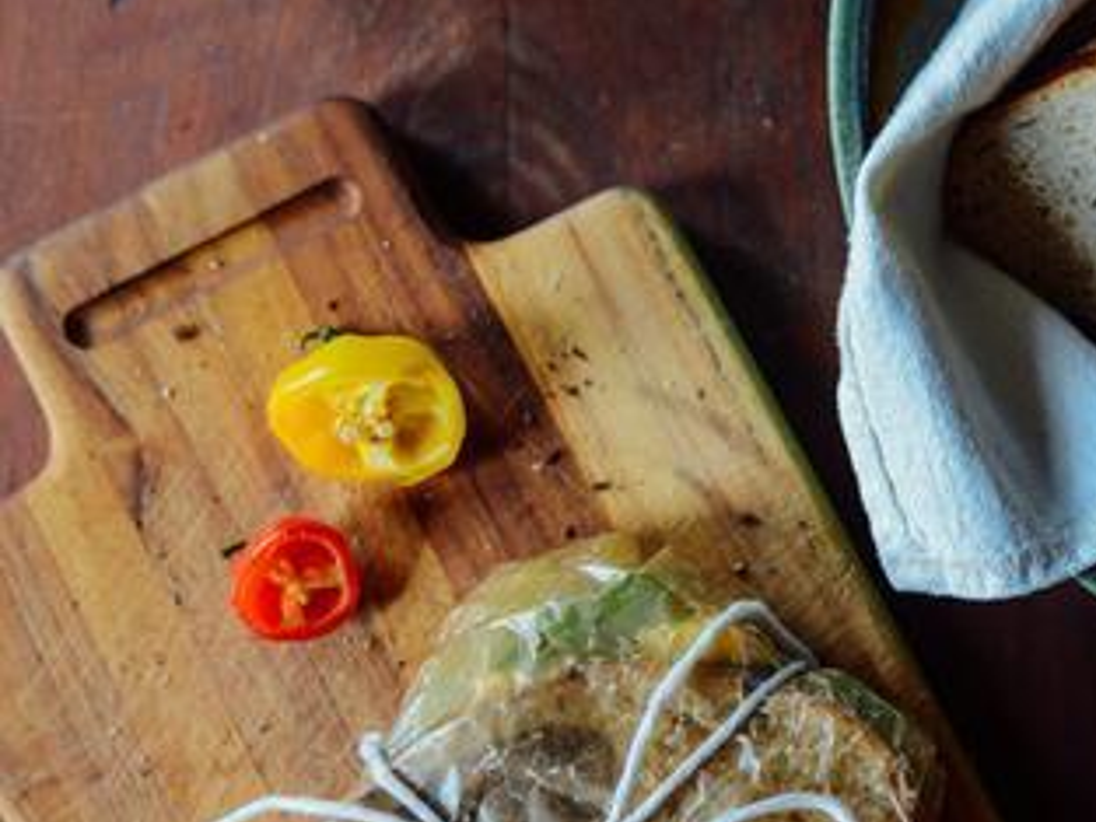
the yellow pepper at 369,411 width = 0.035 meters.
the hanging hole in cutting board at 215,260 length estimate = 0.061 meters.
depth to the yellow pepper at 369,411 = 0.555 meters.
